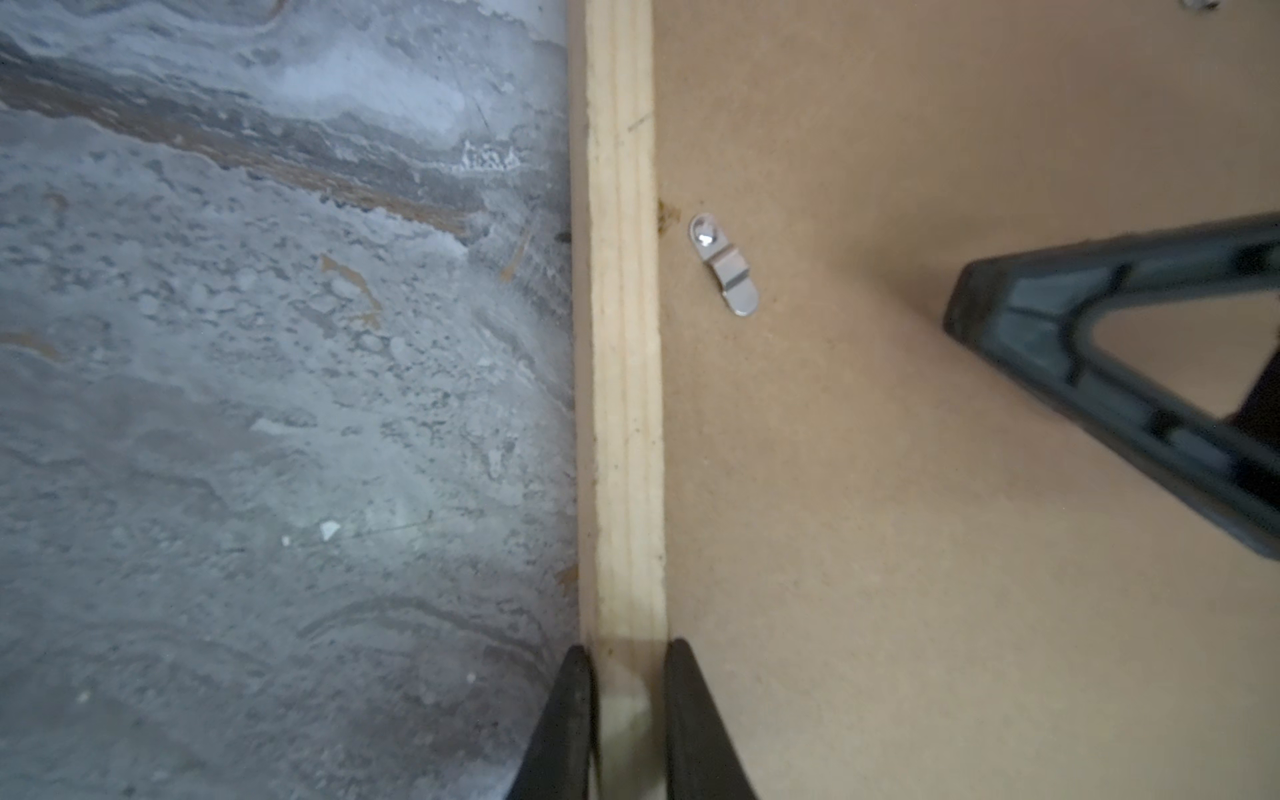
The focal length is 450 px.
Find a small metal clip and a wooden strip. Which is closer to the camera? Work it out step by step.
Small metal clip: pixel (713, 245), depth ≈ 10.3 cm
Wooden strip: pixel (611, 26), depth ≈ 8.2 cm
Depths: 8.2 < 10.3
Answer: wooden strip
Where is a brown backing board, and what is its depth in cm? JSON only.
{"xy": [962, 618], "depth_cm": 11.5}
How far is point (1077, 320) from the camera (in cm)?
7.0
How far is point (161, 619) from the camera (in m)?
0.083
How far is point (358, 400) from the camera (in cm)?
9.3
